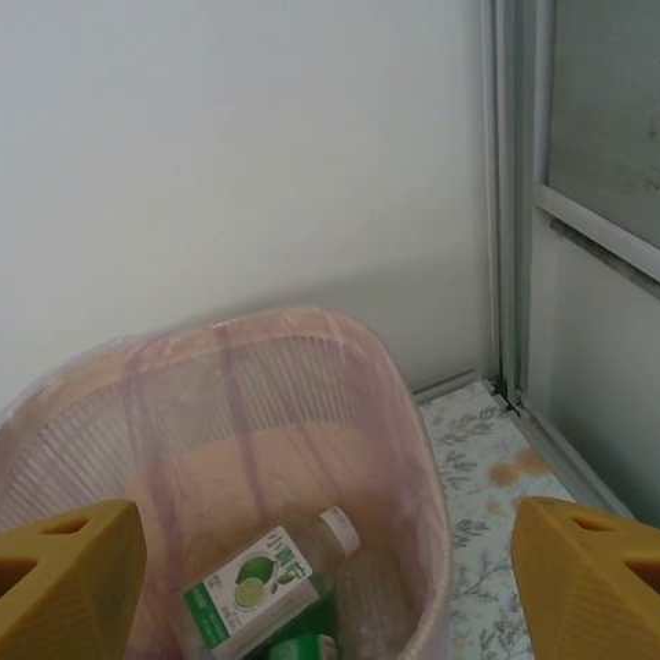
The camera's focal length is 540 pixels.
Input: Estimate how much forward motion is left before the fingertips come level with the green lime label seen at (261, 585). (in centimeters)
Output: approximately 21.5 centimeters
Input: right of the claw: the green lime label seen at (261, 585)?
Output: nope
